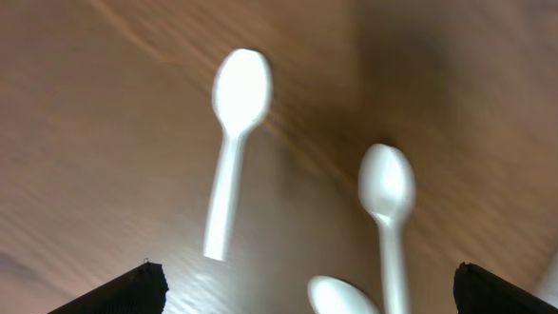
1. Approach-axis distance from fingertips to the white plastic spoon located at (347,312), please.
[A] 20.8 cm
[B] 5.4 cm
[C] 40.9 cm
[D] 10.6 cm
D
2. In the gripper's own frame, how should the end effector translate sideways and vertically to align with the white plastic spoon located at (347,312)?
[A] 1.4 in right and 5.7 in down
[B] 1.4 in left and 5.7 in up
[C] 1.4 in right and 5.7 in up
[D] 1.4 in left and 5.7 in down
A
